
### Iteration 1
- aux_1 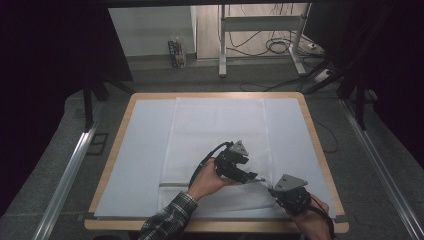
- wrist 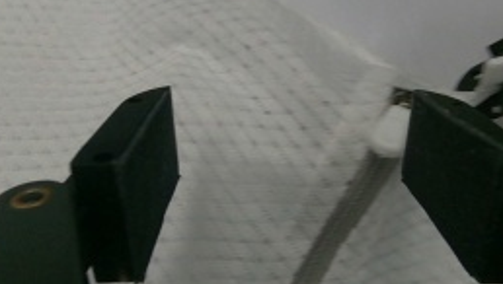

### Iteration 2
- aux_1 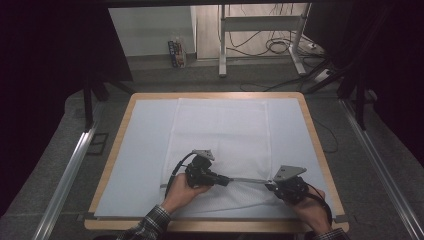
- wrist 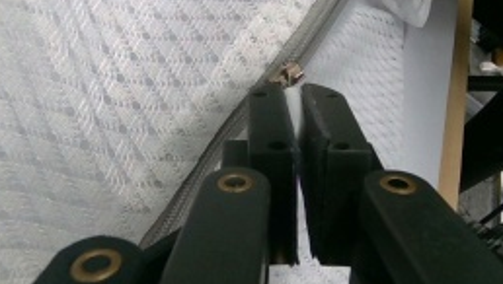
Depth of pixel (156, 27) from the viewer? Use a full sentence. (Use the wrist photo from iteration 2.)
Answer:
Seen from the camera, pixel (156, 27) lies at a depth of 6 in.
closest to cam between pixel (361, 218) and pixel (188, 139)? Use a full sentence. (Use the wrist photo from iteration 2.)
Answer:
Between pixel (361, 218) and pixel (188, 139), the one more in the foreground is pixel (361, 218).
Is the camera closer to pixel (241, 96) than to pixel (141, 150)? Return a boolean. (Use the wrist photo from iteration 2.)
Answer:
False
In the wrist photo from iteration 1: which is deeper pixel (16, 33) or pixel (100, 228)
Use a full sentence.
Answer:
Of pixel (16, 33) and pixel (100, 228), the camera is farther from pixel (16, 33).
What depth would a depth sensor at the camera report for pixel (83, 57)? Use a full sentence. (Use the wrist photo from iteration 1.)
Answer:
By my estimate, pixel (83, 57) is 7 in from the camera.
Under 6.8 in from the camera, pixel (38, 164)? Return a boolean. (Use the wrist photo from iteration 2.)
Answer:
True
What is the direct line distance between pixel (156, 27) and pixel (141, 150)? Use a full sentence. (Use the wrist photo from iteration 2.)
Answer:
The distance of pixel (156, 27) from pixel (141, 150) is about 2 in.
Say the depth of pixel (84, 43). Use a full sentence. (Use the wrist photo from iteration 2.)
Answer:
In camera coordinates, pixel (84, 43) has a depth of 6 in.
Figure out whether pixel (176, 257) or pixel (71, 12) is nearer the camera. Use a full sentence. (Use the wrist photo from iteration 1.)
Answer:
Of pixel (71, 12) and pixel (176, 257), nearest the camera position is pixel (176, 257).
